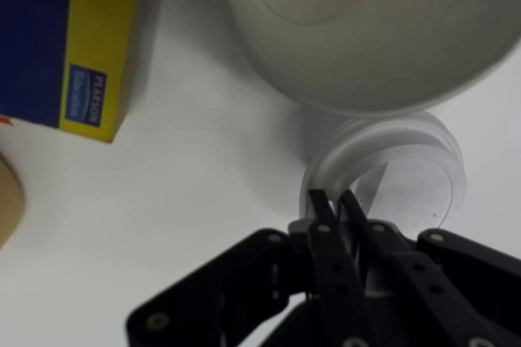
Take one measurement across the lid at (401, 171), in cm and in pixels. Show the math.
True span ≈ 7.4 cm
Endpoints: (318, 156), (465, 183)
Span in pixels = √((465 − 318)² + (183 − 156)²) = 149 px
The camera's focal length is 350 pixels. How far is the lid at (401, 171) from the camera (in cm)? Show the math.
Depth = focal length × true span ÷ span in pixels = 350 × 7.4 ÷ 149 = 17.4 cm
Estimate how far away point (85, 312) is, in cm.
28.6
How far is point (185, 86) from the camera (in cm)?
20.1
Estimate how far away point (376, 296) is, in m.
0.096
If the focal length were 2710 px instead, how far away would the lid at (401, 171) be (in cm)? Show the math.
Depth = focal length × true span ÷ span in pixels = 2710 × 7.4 ÷ 149 = 134.6 cm
